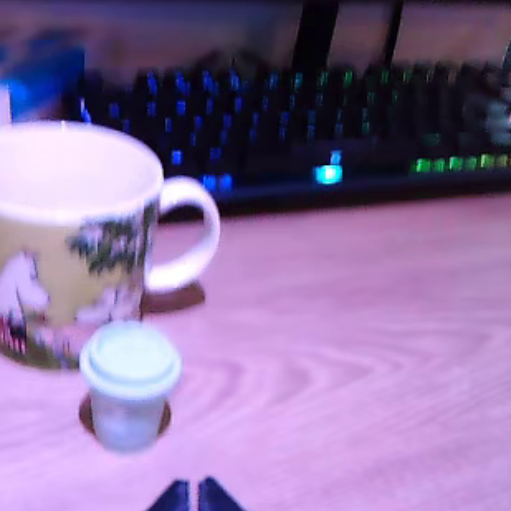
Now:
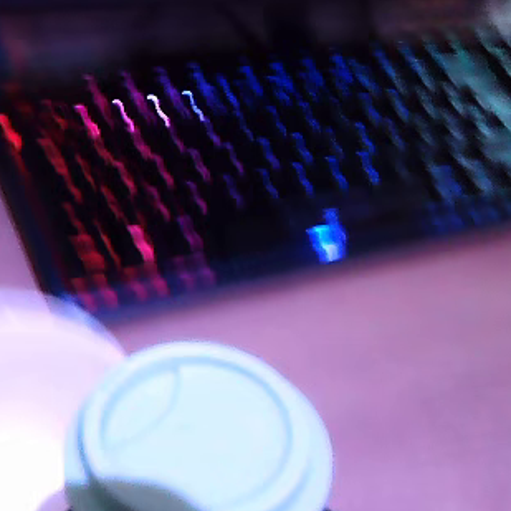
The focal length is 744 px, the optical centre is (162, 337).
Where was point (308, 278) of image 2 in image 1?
[318, 210]
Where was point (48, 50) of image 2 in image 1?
[122, 70]
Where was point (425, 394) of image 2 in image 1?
[413, 276]
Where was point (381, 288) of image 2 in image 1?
[380, 218]
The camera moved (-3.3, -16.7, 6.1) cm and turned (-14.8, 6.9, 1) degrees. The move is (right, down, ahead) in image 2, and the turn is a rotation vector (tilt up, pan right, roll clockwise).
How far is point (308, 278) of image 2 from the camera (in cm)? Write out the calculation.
Same point in image 1: (318, 210)
Lens distortion: small
With the camera's turn undone = (318, 210) rotated by (14.8, -6.9, -1) degrees = (231, 0)
Parallax in y = 0 - 278 = -278 px
Pixels from centre = 0 - 337 = -337 px
Depth = (focal length · move down - pixels from centre · move ahead) / parallax = (744 · (-16.7) - (-337) · 6.1) / (-278) = (-12424.8 - (-2055.7)) / (-278) = -10369.1 / (-278) = 37.3 cm
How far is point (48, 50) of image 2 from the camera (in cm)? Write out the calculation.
Same point in image 1: (122, 70)
Lens distortion: small
With the camera's turn undone = (122, 70) rotated by (14.8, -6.9, -1) degrees = (11, -180)
Parallax in y = -180 - 50 = -230 px
Pixels from centre = -180 - 337 = -517 px
Depth = (focal length · move down - pixels from centre · move ahead) / parallax = (744 · (-16.7) - (-517) · 6.1) / (-230) = (-12424.8 - (-3153.7)) / (-230) = -9271.1 / (-230) = 40.3 cm
